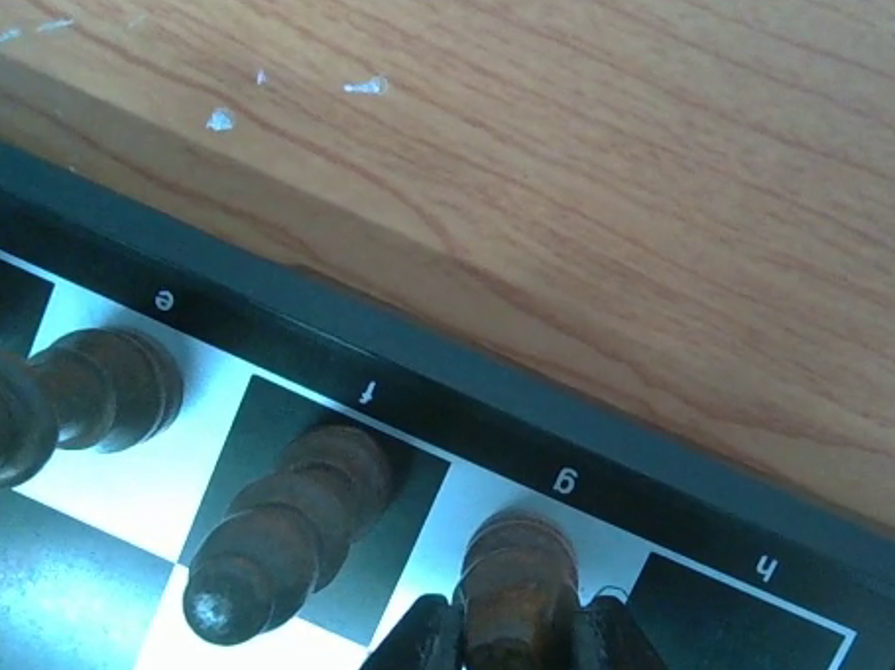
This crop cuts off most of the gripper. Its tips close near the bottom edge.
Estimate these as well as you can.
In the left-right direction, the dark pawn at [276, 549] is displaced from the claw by 0.024 m left.
